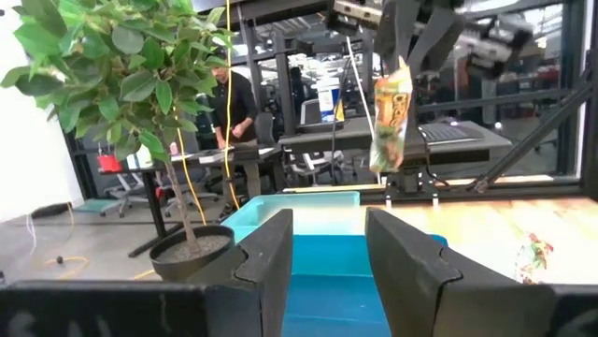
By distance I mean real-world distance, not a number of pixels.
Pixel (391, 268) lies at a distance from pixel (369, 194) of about 77.1 cm.
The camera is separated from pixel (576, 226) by 56.4 cm.
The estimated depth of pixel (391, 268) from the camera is 8.1 cm.
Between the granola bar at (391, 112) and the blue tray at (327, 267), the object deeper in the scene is the blue tray.
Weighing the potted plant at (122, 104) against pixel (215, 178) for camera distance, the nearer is the potted plant at (122, 104).
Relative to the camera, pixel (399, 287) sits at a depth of 7.6 cm.
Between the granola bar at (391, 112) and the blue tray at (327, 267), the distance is 32.1 cm.
